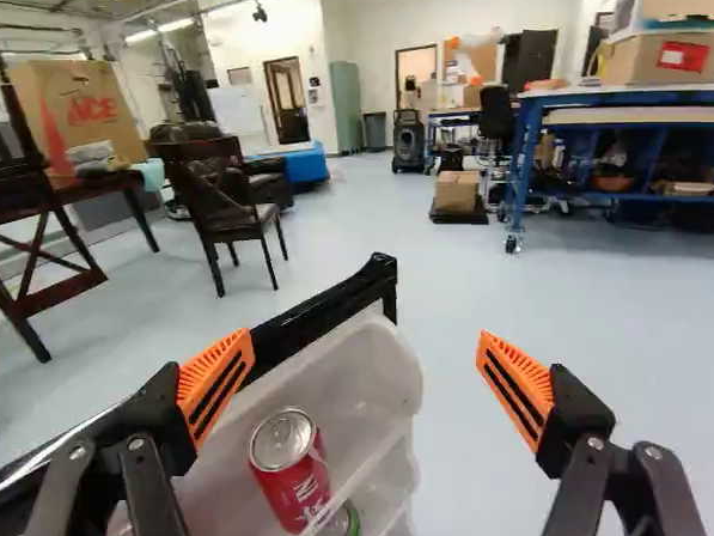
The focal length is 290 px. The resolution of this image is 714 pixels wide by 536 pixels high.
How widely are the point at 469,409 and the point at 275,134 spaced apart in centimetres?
770.5

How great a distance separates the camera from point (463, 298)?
159.6cm

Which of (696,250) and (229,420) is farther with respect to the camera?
(696,250)

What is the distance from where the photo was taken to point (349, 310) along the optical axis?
289mm

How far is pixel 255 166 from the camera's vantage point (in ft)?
10.099

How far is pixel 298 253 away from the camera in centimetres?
236.0

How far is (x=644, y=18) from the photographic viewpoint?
124.2cm

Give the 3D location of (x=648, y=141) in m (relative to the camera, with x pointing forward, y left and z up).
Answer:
(1.665, -1.810, 0.784)

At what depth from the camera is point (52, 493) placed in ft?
0.280

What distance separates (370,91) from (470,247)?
6.064 metres

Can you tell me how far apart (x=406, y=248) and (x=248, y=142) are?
20.776ft

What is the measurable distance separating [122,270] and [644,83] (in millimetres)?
3614

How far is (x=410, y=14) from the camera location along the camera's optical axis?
583.5cm

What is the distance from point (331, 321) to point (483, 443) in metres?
0.910

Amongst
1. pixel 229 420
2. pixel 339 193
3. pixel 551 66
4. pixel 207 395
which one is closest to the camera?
pixel 207 395

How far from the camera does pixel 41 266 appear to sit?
7.095 ft

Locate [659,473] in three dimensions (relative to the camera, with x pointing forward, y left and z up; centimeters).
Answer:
(8.6, -10.0, -6.8)

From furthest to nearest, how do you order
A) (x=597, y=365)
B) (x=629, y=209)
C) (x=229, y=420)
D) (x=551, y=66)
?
(x=551, y=66), (x=629, y=209), (x=597, y=365), (x=229, y=420)

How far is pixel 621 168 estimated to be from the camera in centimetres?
186.7

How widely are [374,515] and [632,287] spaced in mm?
1931

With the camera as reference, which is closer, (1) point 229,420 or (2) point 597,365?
(1) point 229,420

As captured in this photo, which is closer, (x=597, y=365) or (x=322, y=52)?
(x=597, y=365)

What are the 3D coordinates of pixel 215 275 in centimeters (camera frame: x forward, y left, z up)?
(186.2, 89.8, -5.0)
